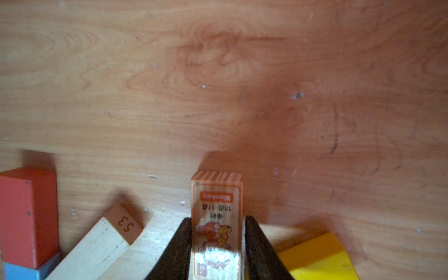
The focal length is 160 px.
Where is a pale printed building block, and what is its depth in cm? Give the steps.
Location: (216, 206)
Opposite edges: (192, 225), (241, 225)
Span in pixels = 241 - 192 = 49 px
Real span ~ 2.8 cm
Distance = focal length * real span / span in pixels = 160 * 2.8 / 49 = 9.1 cm
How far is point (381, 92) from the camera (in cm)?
8.5
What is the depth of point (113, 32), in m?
0.10
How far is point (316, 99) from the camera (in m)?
0.09
